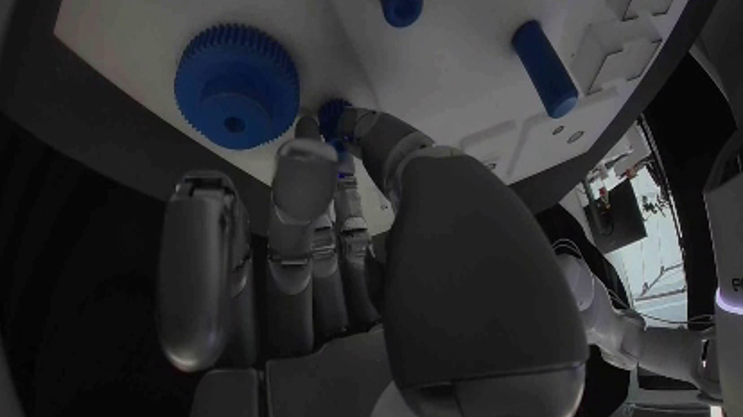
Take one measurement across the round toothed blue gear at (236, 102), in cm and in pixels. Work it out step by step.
Actual span ≈ 5.1 cm
Edges: (236, 24), (236, 150)
Apparent span = 150 - 24 = 126 px
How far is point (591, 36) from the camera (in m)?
0.113
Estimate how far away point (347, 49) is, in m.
0.106
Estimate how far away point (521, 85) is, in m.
0.154
